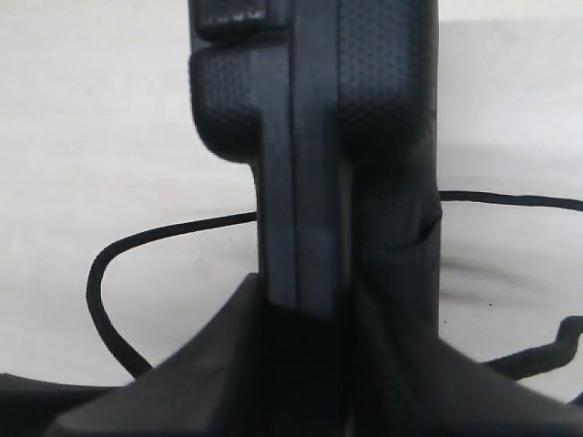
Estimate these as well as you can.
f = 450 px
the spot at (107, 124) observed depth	363 millimeters
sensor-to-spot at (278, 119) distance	102 millimeters
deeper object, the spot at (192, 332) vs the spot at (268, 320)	the spot at (192, 332)
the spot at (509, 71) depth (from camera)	271 millimeters
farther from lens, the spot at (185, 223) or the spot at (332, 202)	the spot at (185, 223)
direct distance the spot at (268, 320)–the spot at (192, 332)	269 millimeters
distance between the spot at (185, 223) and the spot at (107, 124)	104 millimeters
